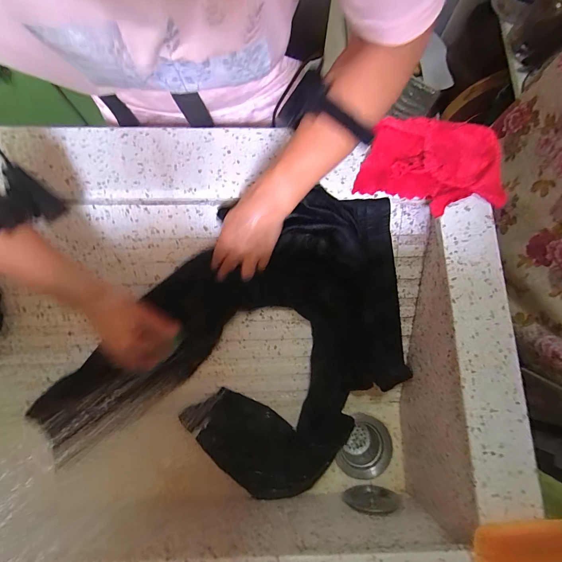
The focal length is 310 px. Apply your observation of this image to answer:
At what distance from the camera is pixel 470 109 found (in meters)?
1.009

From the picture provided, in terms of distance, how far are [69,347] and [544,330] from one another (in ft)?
2.469

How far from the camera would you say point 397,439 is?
1.829 feet

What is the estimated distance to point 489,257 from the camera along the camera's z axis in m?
0.415

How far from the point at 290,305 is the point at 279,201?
0.600 feet

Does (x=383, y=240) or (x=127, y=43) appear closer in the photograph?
(x=127, y=43)

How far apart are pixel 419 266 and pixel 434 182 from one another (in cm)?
13.1

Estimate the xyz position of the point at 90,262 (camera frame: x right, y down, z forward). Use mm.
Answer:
(-286, -28, 467)

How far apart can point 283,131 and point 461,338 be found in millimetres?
371

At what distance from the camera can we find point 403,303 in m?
0.506

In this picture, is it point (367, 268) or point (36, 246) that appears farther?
point (367, 268)

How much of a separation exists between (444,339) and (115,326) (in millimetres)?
435

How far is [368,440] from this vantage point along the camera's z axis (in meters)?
0.604

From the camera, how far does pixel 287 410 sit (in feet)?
1.838

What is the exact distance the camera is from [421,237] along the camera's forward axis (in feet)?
1.565

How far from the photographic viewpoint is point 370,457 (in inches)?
23.37

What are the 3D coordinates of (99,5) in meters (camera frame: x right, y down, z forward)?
(-0.111, -0.169, 0.191)

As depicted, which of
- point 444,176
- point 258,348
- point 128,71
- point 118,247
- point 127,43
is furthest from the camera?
point 258,348

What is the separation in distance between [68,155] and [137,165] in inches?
3.85

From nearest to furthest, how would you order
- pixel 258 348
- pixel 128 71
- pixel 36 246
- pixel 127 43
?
1. pixel 127 43
2. pixel 128 71
3. pixel 36 246
4. pixel 258 348

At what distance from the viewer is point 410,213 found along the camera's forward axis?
0.462 metres

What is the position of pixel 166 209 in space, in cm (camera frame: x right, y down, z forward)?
(-16.5, -10.4, 45.1)

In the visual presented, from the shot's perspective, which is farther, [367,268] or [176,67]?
[367,268]
